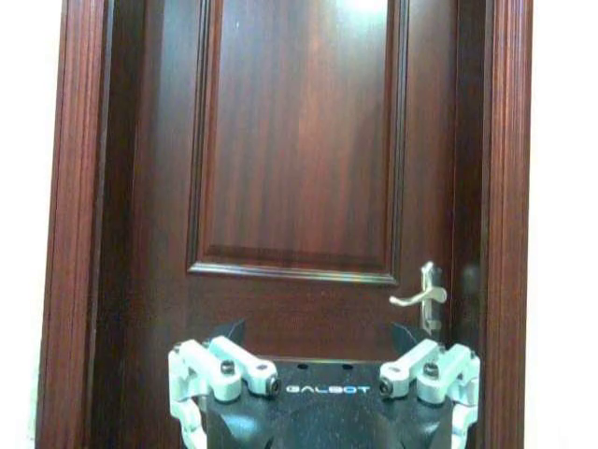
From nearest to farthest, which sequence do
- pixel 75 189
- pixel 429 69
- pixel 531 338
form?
1. pixel 75 189
2. pixel 531 338
3. pixel 429 69

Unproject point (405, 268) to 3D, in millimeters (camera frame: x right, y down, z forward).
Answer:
(216, 63, 642)

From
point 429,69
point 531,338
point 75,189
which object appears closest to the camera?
point 75,189

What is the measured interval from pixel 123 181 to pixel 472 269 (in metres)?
0.676

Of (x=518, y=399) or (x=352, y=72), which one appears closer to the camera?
(x=518, y=399)

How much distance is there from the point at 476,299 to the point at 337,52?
465 millimetres

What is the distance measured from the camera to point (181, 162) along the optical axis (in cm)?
62.3

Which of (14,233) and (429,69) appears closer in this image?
(14,233)

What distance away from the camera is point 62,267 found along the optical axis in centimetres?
49.8

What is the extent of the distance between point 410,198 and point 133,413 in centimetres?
65.7

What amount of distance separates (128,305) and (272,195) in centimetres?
33.1

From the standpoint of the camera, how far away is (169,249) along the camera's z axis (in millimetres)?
616

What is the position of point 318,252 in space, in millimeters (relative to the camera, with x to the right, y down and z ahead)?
(29, 36, 634)

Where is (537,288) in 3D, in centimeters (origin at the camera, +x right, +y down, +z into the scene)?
(43.1, 8.2, 55.7)

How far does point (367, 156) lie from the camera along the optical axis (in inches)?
25.43

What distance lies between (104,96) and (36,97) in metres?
0.117

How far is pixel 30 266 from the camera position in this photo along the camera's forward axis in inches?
20.19

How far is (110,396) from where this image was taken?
1.833ft

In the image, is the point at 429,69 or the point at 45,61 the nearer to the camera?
the point at 45,61

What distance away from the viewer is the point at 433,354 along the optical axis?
0.457 feet

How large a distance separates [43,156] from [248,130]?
35.8 centimetres

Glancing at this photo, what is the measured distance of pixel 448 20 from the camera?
2.171 feet

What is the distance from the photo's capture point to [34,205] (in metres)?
0.518
